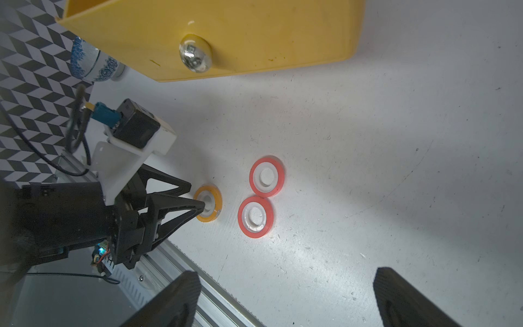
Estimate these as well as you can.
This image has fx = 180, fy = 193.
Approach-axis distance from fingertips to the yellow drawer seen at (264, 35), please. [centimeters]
Still 8.1 centimeters.
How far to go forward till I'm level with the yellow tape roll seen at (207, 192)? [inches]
7.0 inches more.
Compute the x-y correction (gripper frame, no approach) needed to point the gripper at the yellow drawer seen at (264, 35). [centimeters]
The alignment correction needed for the yellow drawer seen at (264, 35) in the gripper's frame is 1.1 centimeters to the left and 10.8 centimeters up.
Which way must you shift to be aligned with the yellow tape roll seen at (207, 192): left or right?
For the yellow tape roll seen at (207, 192), it's left.
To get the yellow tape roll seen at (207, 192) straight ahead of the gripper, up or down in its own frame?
To aim directly at the yellow tape roll seen at (207, 192), the end effector must shift, in its own frame, down.
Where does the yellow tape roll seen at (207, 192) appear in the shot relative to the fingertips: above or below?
In the shot, the yellow tape roll seen at (207, 192) is above the fingertips.
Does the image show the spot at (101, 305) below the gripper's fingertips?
Yes.
